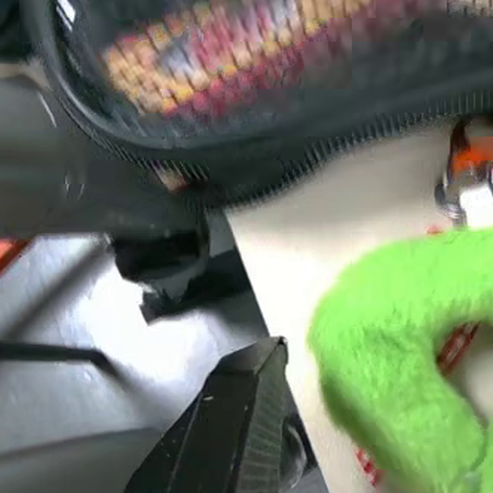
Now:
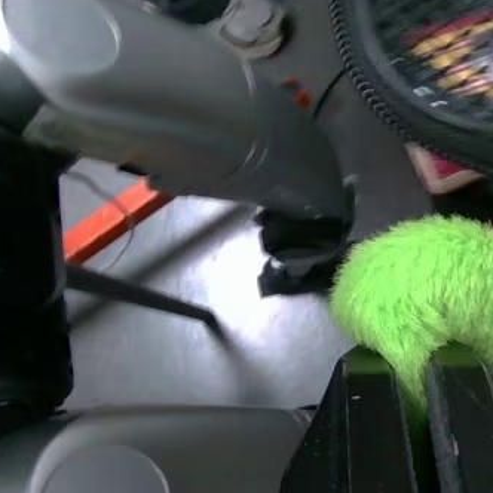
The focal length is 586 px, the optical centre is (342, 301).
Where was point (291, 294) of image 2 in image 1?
[176, 315]
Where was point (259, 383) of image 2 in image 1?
[165, 411]
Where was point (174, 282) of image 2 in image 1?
[54, 329]
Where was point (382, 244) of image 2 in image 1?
moved
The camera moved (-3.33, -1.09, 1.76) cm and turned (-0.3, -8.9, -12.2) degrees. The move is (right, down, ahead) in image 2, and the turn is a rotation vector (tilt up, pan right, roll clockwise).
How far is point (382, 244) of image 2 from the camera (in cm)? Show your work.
In image 1: it moved, so can't triangulate
Estimated depth ≈ 10.1 cm
